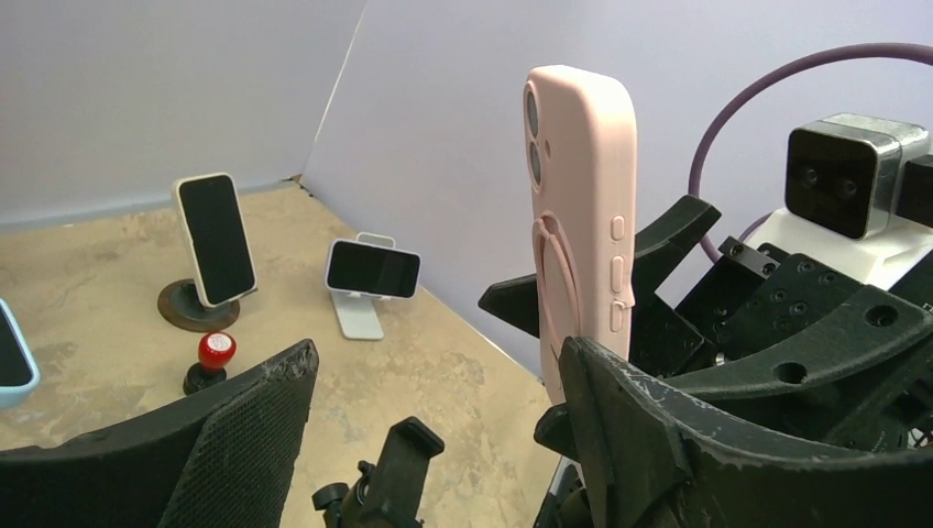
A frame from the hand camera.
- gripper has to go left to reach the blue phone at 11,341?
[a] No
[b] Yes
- b
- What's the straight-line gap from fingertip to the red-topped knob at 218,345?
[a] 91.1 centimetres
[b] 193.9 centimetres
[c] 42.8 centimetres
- c
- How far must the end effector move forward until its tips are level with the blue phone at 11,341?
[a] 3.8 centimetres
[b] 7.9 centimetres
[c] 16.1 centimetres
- a
